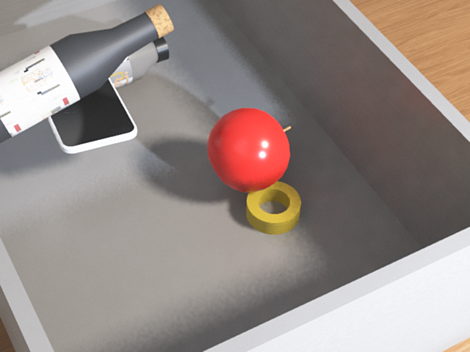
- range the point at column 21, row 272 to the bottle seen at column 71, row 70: 19.7 cm
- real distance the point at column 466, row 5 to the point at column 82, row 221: 56.5 cm
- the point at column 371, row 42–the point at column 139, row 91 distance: 29.9 cm
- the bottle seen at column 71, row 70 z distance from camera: 85.7 cm
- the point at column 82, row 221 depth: 88.9 cm
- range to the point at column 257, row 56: 105.4 cm
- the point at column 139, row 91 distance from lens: 101.1 cm
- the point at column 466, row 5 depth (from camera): 112.9 cm
